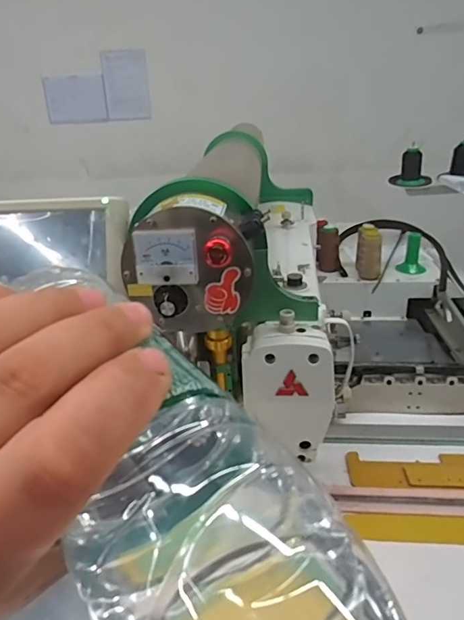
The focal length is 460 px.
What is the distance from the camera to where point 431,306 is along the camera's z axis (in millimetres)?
1077

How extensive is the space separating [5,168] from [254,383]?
7.418 feet

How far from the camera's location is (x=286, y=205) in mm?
1071

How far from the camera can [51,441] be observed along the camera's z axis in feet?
0.336

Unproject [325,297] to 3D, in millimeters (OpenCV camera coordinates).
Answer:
(226, -32, 1106)

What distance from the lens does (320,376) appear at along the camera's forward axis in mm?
536

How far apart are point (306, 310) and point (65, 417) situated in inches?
19.02

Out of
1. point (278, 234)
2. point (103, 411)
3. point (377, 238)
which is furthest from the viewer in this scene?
point (377, 238)

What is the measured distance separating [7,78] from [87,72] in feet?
1.264

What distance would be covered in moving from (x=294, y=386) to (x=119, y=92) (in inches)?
79.36

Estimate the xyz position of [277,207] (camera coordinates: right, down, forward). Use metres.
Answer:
(0.111, -0.247, 1.093)

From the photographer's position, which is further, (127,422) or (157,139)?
(157,139)

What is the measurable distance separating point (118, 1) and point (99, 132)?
1.898 ft

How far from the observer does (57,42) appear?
1.990m

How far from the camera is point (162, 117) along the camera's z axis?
2.169m

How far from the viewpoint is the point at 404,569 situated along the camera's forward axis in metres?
0.540

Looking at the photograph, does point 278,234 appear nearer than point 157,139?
Yes

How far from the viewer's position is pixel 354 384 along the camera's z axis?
2.547 feet

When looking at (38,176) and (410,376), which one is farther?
(38,176)

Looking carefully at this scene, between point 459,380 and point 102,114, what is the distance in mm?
2022

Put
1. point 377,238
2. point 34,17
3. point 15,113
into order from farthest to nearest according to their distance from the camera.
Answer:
1. point 15,113
2. point 34,17
3. point 377,238

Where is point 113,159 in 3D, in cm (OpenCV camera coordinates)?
(-60.4, -76.6, 227.3)

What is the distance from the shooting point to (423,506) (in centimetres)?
61.0
